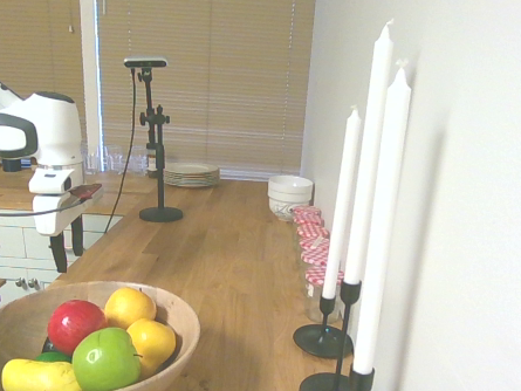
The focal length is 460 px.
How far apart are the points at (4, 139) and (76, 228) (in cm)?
24.0
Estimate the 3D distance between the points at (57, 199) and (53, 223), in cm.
4.4
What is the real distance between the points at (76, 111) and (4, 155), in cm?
15.7
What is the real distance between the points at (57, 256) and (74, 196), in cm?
13.0
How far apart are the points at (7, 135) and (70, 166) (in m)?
0.121
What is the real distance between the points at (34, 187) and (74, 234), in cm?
18.7
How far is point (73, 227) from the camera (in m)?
1.002
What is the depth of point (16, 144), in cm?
84.5
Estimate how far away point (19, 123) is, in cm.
83.7
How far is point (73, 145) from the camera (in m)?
0.878
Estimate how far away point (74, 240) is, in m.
1.012
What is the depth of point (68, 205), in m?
0.917
